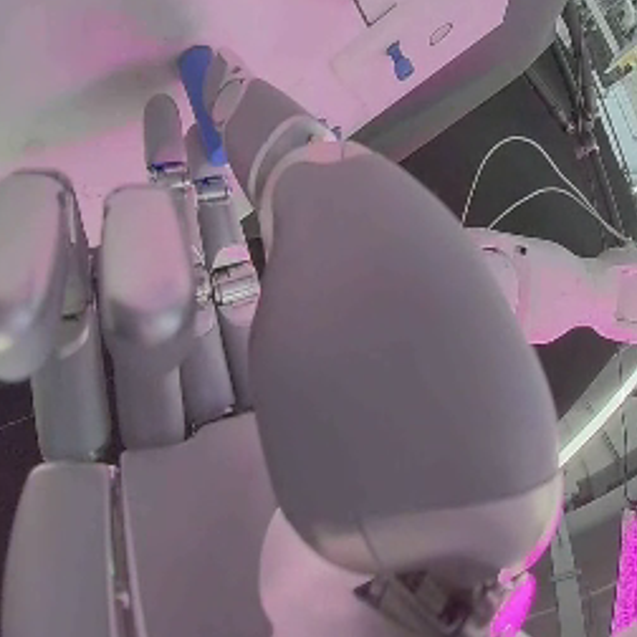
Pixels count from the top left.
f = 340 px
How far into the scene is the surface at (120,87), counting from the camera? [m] The depth is 0.116 m.
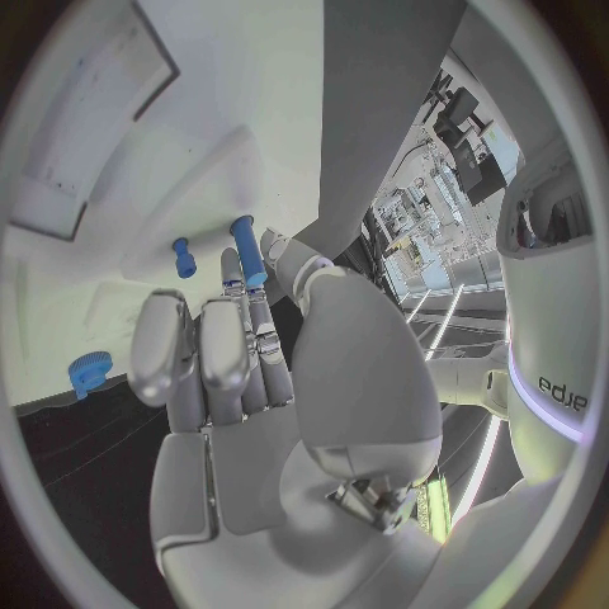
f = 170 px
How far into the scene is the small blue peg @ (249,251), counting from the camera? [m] The depth is 0.122 m.
